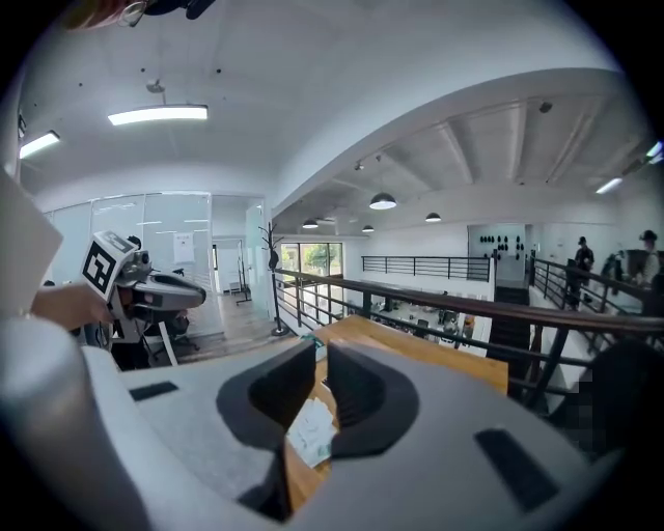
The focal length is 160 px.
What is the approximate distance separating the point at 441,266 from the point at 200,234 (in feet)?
25.470

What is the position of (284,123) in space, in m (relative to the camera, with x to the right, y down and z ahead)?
(-0.711, -2.453, 2.141)

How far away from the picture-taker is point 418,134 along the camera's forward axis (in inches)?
98.49

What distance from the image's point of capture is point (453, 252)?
17.139 feet

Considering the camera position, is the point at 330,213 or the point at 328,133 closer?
the point at 328,133

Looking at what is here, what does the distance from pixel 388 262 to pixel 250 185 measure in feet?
23.030

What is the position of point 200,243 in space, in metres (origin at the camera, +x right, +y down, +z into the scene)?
(-2.047, -0.344, 2.158)

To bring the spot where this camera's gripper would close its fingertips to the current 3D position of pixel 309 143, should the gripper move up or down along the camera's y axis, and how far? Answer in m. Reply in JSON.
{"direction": "up", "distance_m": 1.562}

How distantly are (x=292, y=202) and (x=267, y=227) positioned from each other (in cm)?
66.2

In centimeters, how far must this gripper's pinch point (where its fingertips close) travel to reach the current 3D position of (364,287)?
119.6

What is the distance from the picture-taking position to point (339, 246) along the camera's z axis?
8239mm

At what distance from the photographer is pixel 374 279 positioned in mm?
8173

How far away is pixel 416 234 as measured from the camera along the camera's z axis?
6.363 metres

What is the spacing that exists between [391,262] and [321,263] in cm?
355.3

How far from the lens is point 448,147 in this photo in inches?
106.14

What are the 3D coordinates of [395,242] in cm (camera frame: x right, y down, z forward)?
(343.0, -107.4, 721.3)

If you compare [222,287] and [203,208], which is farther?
[222,287]

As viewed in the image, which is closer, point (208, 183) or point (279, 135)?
point (208, 183)

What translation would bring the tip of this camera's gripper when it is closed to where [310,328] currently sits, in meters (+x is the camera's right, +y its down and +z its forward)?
(-0.216, 0.911, 2.133)

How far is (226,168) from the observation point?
87.63 inches

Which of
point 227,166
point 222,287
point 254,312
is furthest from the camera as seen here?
point 222,287

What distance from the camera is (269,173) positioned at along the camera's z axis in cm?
267.7

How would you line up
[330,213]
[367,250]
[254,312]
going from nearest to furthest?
1. [254,312]
2. [330,213]
3. [367,250]

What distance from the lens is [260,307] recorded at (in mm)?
3195

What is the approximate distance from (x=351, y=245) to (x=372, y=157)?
5190 mm

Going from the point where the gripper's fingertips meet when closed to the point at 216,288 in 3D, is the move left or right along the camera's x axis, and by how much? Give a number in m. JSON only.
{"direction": "left", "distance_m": 1.866}

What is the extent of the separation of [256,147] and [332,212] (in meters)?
4.101
